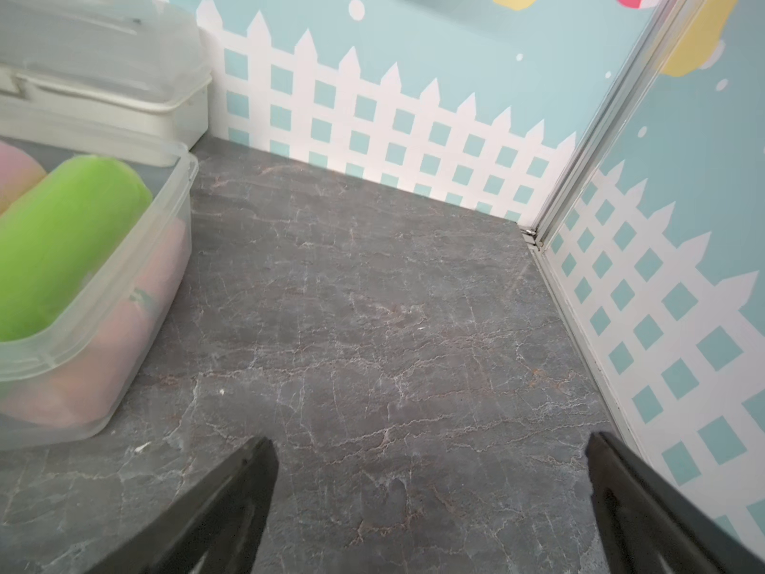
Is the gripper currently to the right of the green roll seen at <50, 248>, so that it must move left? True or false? true
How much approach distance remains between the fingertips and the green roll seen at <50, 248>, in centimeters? 9.7
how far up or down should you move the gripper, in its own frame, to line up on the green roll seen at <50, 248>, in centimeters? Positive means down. -2.4
